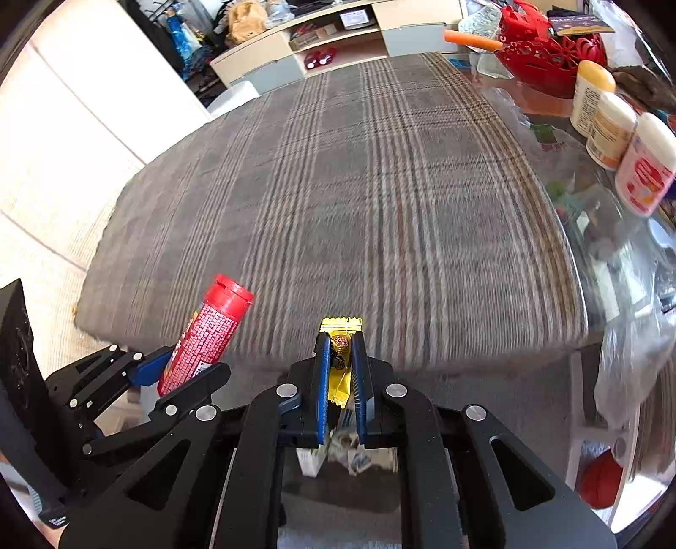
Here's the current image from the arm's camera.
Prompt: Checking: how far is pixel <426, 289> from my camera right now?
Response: About 0.178m

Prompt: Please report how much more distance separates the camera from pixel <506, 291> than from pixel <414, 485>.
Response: About 0.114m

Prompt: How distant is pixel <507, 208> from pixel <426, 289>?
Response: About 0.102m

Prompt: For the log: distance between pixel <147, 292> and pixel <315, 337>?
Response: About 0.282m

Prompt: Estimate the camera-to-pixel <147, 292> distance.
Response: About 0.304m

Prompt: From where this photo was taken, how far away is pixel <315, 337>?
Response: About 0.192m

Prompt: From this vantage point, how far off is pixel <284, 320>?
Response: About 0.208m

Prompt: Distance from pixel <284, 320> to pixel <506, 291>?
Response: About 0.172m

